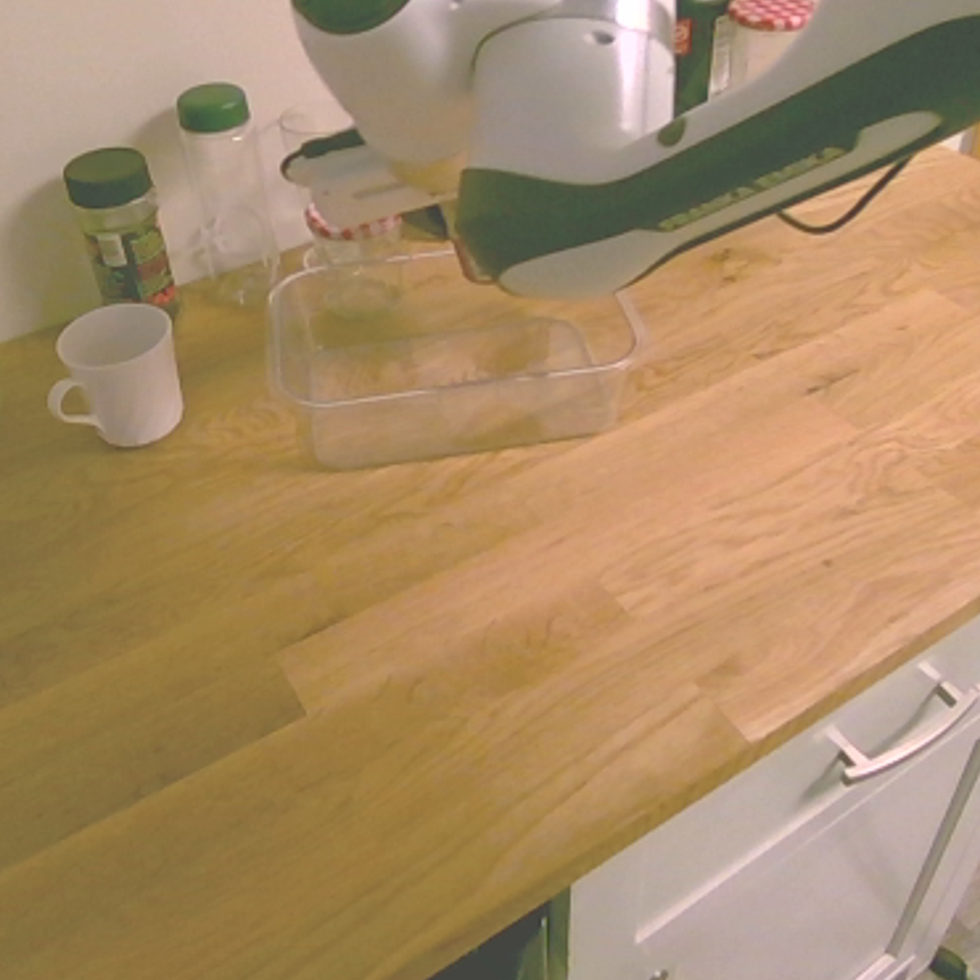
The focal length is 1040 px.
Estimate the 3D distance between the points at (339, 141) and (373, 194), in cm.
5.4
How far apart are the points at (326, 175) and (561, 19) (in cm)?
21.2
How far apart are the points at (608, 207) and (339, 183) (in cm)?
24.8
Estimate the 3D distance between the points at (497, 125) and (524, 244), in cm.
5.8
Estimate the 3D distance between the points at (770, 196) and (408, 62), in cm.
17.0
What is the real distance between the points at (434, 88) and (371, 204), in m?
0.188
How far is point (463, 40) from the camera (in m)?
0.475
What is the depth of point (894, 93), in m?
0.343
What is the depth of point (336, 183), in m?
0.633
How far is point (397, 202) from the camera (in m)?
0.676
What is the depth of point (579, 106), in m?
0.452
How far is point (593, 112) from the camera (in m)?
0.452
